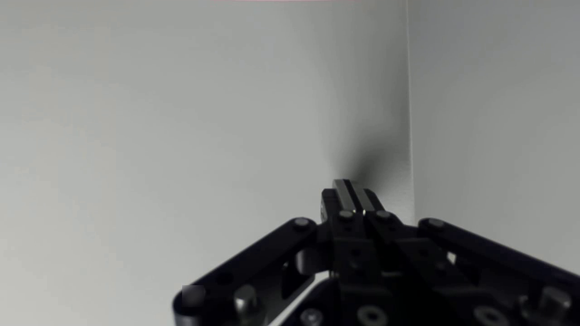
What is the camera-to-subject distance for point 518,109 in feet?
1.049

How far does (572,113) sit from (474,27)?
12.8 centimetres

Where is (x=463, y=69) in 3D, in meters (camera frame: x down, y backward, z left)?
(-0.101, -0.336, -0.193)

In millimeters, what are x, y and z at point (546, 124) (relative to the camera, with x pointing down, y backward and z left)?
(-39, -311, -262)

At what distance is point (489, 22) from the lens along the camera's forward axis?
13.01 inches

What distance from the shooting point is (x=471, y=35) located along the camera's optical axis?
334 mm

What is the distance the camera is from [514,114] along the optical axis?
1.053 ft

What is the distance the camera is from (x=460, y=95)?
1.109 ft

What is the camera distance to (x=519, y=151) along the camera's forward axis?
0.320 meters

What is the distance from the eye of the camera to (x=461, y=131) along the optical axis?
338 millimetres

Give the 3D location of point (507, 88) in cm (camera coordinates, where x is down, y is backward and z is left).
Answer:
(-7.8, -32.3, -23.1)

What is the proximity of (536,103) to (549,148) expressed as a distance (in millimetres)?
47

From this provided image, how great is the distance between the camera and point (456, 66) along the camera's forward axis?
0.339m

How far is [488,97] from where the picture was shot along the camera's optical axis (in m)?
0.329
